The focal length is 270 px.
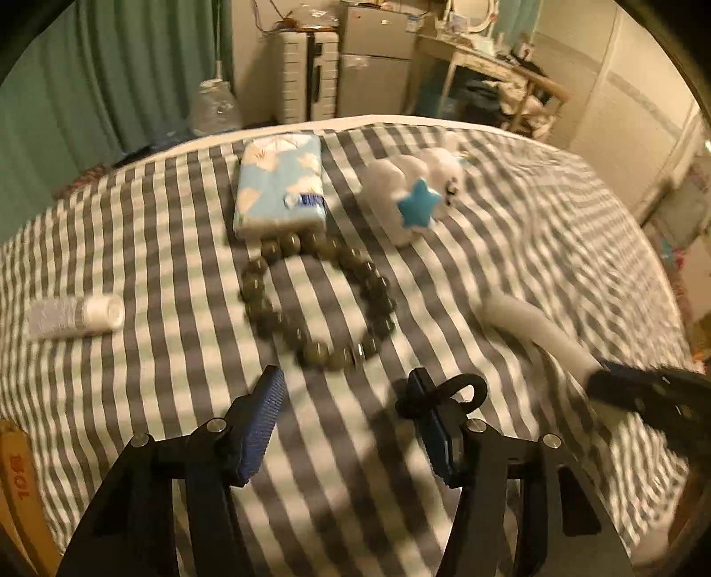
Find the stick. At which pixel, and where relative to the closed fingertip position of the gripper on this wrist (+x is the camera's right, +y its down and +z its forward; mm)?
(533, 323), offset (101, -24, -11)

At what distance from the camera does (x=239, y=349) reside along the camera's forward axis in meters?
0.116

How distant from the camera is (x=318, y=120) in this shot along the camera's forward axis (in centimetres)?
117.7

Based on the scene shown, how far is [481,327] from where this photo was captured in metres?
0.134

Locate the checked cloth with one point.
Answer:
(177, 248)

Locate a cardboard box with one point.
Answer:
(13,488)

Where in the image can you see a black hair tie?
(459, 385)

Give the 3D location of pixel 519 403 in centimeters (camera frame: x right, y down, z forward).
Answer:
(9.2, 5.2, 11.5)

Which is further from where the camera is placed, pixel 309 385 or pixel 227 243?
pixel 227 243

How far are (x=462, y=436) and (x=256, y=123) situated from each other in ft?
6.023

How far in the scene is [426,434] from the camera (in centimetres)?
8.9

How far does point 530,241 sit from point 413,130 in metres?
0.121

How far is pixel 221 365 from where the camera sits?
4.40 inches

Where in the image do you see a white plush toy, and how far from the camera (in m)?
(413, 190), 0.121 m

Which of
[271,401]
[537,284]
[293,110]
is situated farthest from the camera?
[293,110]

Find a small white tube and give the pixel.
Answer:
(75, 315)

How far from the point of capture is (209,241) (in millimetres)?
139

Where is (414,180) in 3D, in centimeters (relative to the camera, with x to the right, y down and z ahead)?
(3.4, -6.1, 12.1)

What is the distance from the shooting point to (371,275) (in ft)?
0.438

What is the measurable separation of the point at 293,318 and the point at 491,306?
0.104 meters

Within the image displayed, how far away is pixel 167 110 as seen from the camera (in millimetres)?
1066

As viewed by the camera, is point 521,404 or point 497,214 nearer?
point 521,404

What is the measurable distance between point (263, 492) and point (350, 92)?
152.7 centimetres
